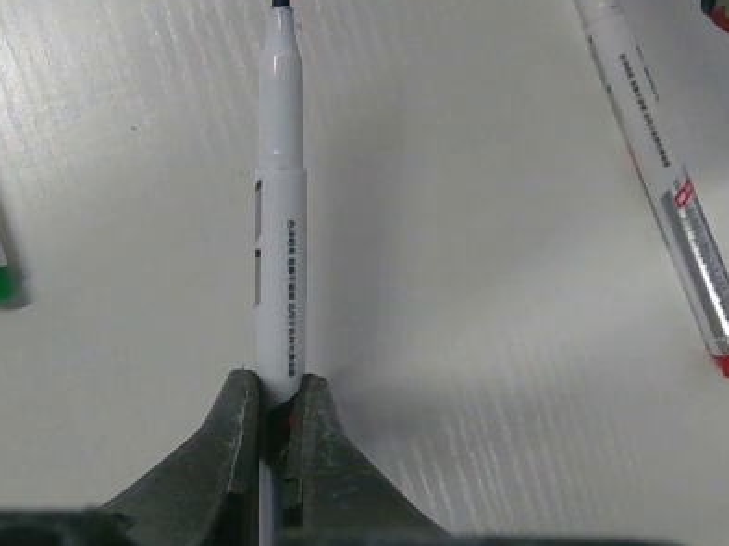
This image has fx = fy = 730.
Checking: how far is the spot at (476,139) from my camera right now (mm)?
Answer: roughly 188 millimetres
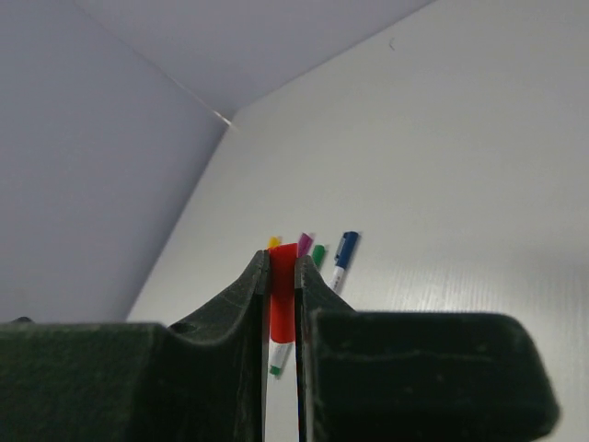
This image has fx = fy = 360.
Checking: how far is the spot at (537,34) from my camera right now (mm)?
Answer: roughly 352 millimetres
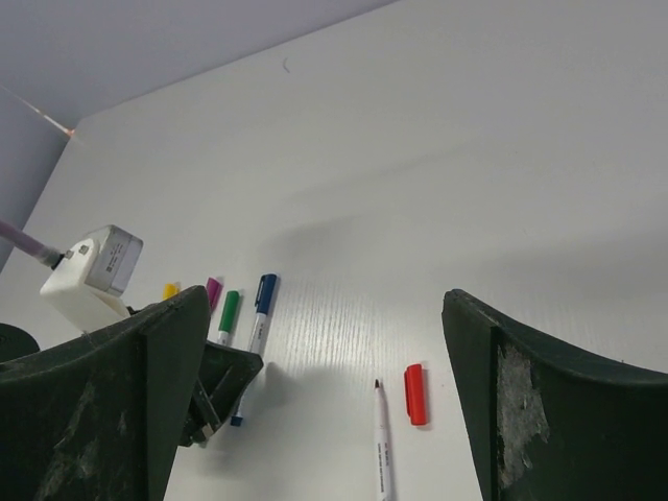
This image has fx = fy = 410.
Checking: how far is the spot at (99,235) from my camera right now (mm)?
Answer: roughly 245 millimetres
